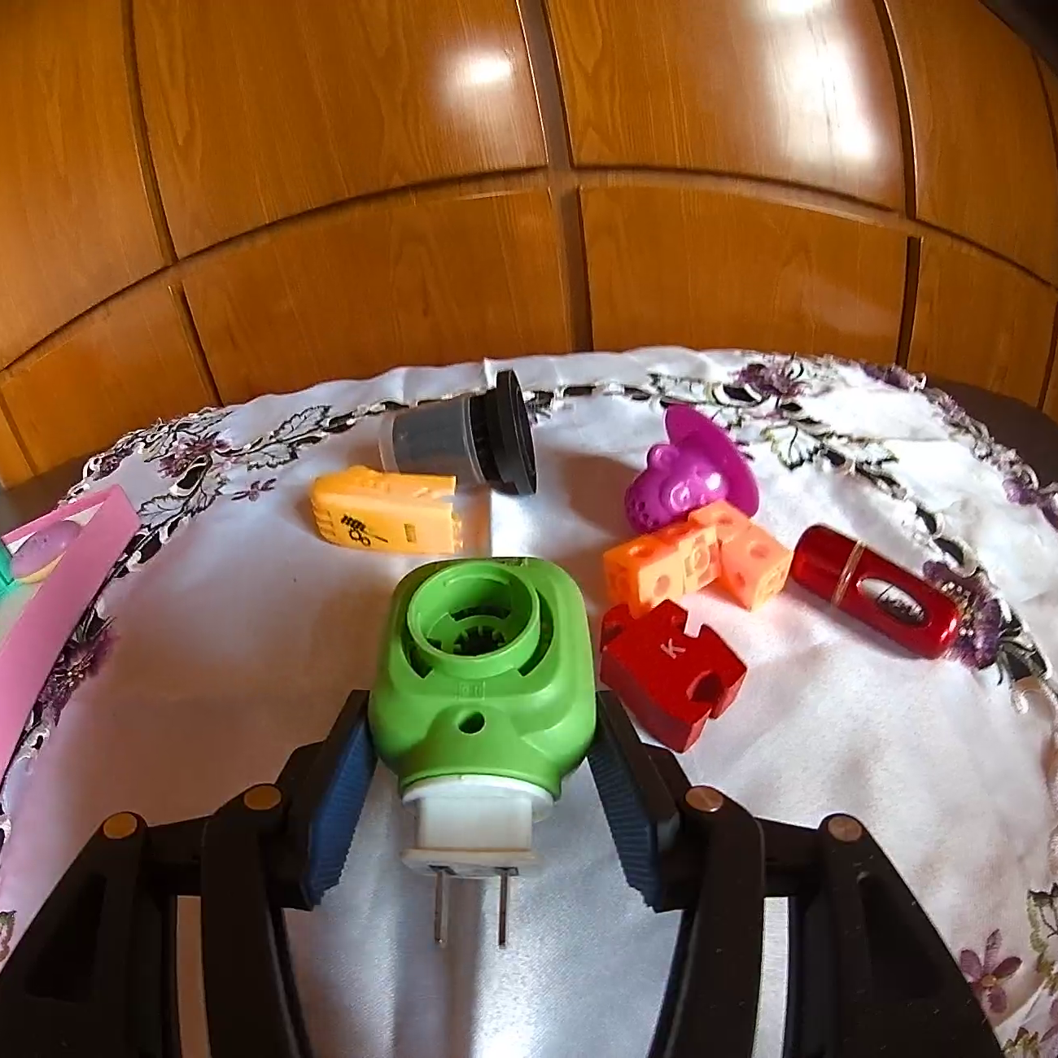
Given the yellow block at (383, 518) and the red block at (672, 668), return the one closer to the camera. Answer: The red block is closest.
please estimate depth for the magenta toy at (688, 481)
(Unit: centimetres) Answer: The magenta toy at (688, 481) sits about 17.7 centimetres away.
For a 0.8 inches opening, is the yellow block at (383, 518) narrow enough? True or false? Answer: false
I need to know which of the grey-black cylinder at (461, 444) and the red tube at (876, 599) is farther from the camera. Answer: The grey-black cylinder sits farther back.
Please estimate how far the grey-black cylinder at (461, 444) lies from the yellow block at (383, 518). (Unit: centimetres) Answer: 4.5 centimetres
